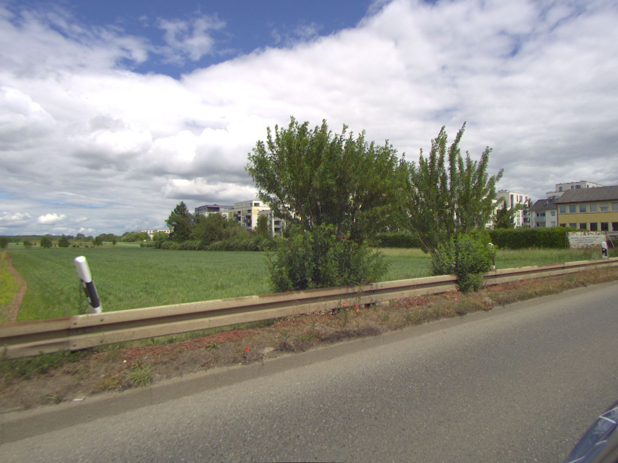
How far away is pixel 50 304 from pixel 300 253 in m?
14.9

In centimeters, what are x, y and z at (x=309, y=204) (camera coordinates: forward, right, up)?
(594, 0, 41)

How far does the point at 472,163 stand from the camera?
806 cm

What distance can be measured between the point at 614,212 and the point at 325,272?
3120 inches

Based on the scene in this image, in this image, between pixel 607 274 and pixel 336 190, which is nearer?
pixel 336 190

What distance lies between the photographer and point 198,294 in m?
16.4

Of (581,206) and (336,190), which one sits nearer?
(336,190)

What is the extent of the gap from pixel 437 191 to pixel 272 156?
4642mm

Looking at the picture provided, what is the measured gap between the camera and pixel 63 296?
16.2 m

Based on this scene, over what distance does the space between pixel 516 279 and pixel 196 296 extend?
1189cm

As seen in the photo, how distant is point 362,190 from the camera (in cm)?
586

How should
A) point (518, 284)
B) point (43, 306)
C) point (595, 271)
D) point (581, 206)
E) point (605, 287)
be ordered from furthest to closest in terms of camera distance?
1. point (581, 206)
2. point (43, 306)
3. point (595, 271)
4. point (605, 287)
5. point (518, 284)

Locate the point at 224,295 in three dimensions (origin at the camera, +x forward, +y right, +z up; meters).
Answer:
(15.30, -3.38, -2.45)

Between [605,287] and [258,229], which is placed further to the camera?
[605,287]

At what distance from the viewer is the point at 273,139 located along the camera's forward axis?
587 centimetres

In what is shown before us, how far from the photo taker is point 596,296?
9003mm

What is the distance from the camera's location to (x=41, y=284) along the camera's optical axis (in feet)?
70.0

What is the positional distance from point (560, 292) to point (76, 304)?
1593 centimetres

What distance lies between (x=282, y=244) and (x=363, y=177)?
164 centimetres

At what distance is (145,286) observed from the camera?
18551 millimetres

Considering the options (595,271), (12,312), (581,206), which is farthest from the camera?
(581,206)

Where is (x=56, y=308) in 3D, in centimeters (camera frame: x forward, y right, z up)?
(1451, -960, -284)

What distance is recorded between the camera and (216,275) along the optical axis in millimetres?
24758
